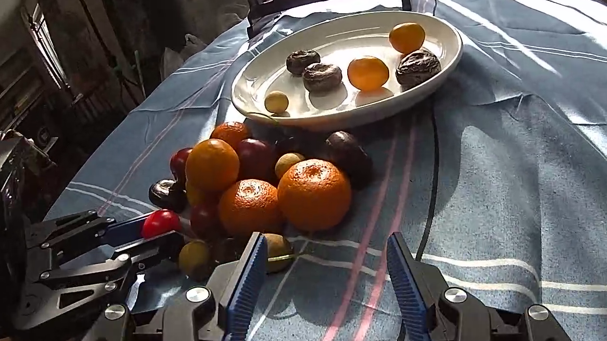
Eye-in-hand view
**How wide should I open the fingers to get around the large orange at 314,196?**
approximately 0.045 m

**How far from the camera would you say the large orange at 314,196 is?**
approximately 0.163 m

